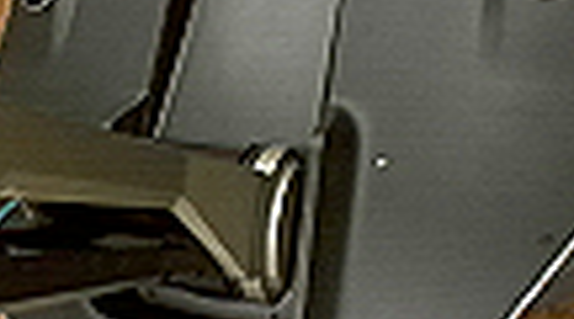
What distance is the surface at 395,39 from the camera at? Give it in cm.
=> approximately 43.7 centimeters
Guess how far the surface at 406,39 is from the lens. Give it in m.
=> approximately 0.435 meters
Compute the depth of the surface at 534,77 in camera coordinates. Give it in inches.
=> approximately 15.6 inches
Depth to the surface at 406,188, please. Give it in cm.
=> approximately 40.3 centimeters
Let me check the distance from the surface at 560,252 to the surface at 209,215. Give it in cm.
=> approximately 26.2 centimeters
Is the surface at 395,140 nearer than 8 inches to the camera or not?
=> no
